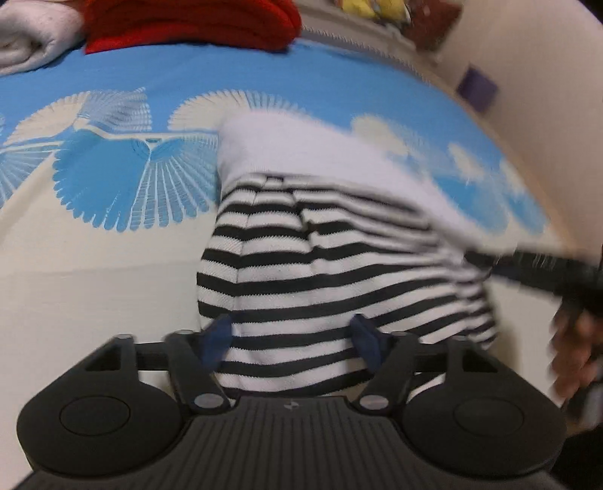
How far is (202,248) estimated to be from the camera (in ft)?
0.79

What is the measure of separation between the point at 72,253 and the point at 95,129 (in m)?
0.20

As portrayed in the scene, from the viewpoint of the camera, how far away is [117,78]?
1.187ft

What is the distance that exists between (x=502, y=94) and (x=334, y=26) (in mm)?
925

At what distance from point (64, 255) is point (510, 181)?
3.315 feet

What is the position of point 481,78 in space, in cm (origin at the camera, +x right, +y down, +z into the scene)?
(92.7, -86.6, 95.9)

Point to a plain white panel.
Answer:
(282, 147)

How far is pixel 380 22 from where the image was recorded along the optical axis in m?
0.99

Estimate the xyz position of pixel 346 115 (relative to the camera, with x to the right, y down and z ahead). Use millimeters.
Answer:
(100, -266, 489)

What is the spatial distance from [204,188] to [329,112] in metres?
0.32

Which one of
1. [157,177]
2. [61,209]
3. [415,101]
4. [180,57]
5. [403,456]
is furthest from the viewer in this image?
[415,101]

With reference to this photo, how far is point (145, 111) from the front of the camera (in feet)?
1.07

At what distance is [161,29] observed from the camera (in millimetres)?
451

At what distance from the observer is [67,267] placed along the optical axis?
0.601 ft

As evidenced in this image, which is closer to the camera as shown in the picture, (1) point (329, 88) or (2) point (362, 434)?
(2) point (362, 434)

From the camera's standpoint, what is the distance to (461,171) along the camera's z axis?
531 millimetres

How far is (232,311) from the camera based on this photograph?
15.1 centimetres

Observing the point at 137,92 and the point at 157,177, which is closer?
the point at 157,177
